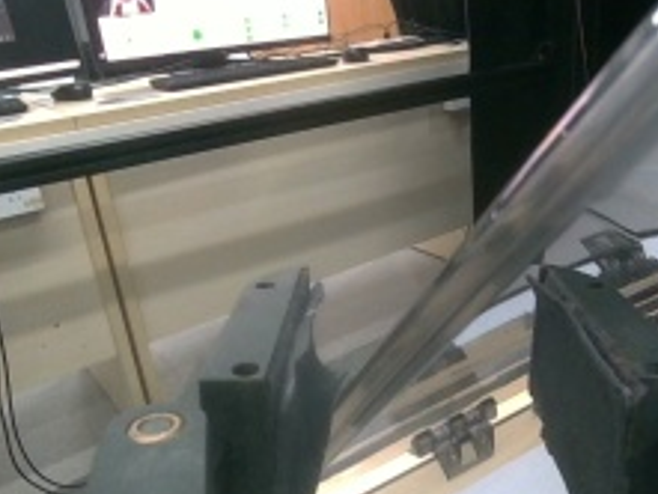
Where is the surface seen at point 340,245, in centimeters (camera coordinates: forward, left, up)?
(161.8, -3.2, 0.2)

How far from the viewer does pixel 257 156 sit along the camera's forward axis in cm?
142.9

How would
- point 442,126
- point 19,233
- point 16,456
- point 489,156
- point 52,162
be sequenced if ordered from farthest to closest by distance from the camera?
point 442,126 → point 16,456 → point 489,156 → point 19,233 → point 52,162

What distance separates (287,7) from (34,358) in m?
1.021

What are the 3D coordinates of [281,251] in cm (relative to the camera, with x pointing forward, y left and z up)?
(153.0, 11.0, -1.2)

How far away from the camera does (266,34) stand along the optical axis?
165.6cm

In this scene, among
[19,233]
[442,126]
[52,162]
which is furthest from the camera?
[442,126]

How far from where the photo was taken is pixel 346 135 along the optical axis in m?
1.526

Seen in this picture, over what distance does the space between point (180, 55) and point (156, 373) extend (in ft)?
2.454

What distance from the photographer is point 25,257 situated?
1205mm

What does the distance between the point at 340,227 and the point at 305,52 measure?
1.595ft

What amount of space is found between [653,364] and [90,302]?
52.53 inches

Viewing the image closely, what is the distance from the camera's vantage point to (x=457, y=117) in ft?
5.533

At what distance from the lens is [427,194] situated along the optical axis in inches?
67.51

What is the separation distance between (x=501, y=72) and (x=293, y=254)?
62.9 cm

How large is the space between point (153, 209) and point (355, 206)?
500 mm

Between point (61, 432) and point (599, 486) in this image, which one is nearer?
point (599, 486)

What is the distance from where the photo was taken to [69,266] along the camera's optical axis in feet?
4.130

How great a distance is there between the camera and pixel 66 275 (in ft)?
4.127

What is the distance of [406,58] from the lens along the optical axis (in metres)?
1.590

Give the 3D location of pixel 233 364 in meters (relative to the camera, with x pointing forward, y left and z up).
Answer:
(0.077, 0.011, -0.014)

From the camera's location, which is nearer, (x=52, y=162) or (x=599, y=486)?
(x=599, y=486)

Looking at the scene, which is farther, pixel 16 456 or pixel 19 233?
pixel 16 456
